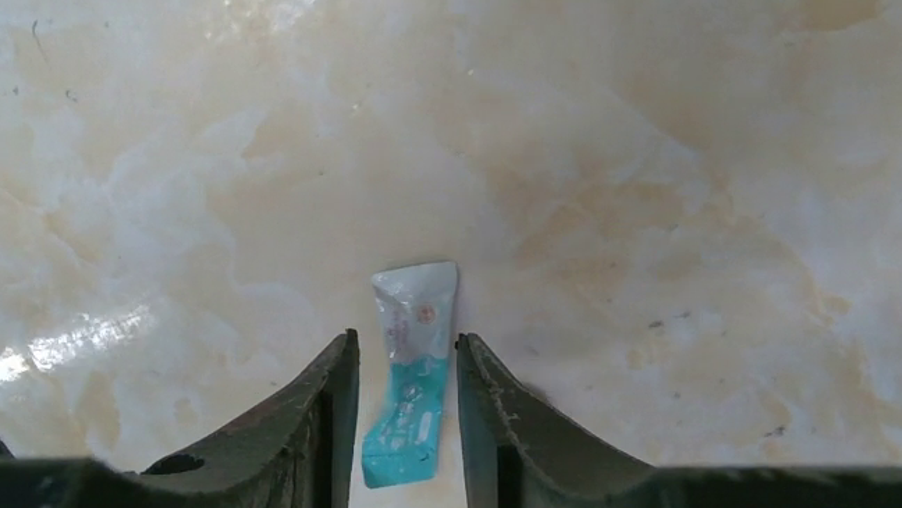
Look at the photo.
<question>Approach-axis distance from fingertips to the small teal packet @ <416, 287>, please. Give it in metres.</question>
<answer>roughly 0.022 metres</answer>
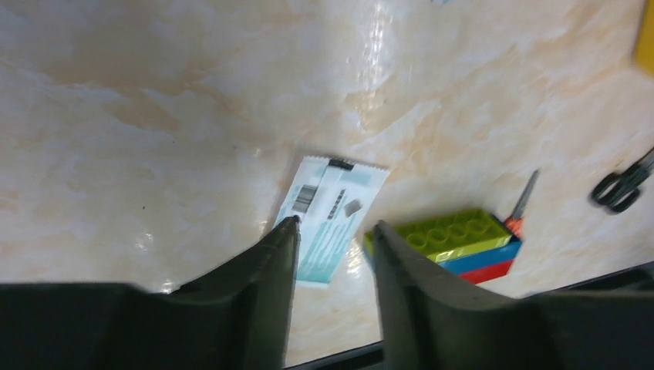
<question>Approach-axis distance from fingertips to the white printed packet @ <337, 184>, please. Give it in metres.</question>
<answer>roughly 0.046 metres</answer>
